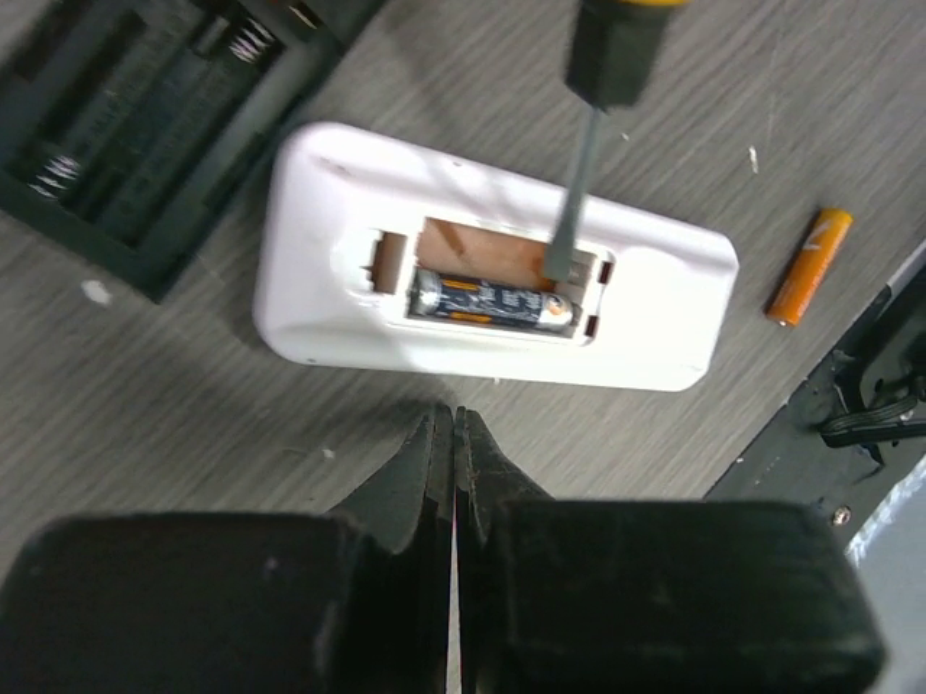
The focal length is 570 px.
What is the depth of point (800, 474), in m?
0.24
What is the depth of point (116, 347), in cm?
11.5
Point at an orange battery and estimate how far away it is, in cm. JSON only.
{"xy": [831, 227], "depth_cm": 19.6}
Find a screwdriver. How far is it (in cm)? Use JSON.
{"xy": [618, 35], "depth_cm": 7.0}
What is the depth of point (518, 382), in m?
0.16
